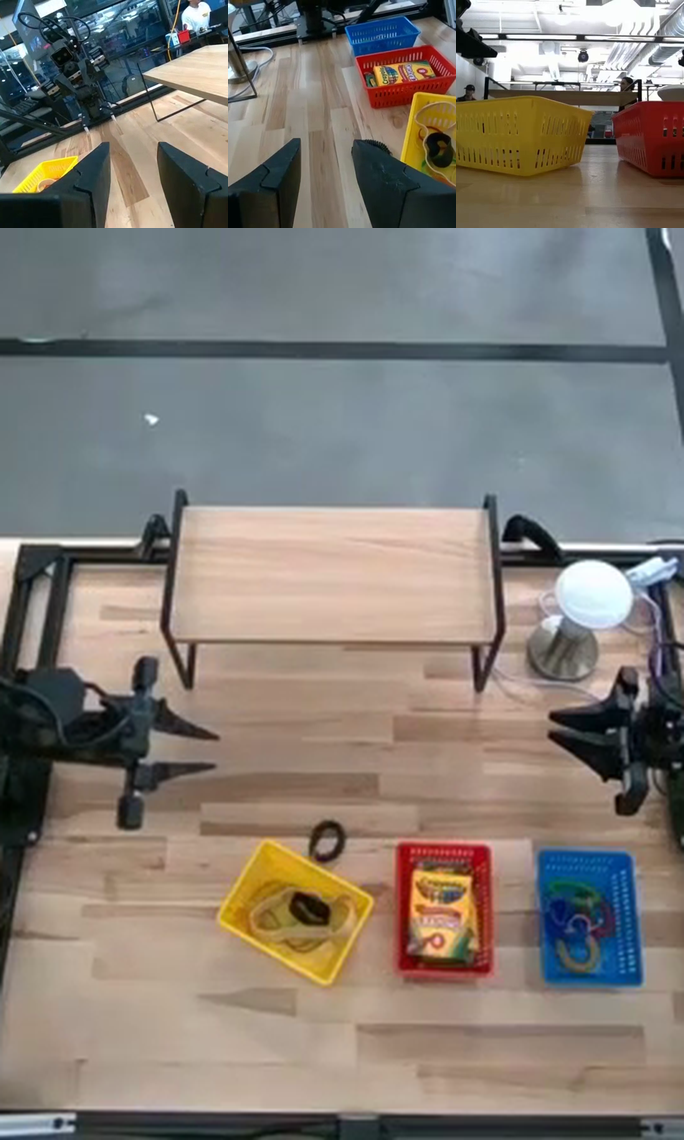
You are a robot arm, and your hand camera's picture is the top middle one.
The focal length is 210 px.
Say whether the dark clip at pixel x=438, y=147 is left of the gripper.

no

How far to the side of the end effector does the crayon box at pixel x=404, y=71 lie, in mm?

right by 158 mm

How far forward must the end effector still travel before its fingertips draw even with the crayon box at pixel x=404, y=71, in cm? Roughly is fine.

roughly 28 cm

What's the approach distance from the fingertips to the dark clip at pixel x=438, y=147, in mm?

roughly 146 mm

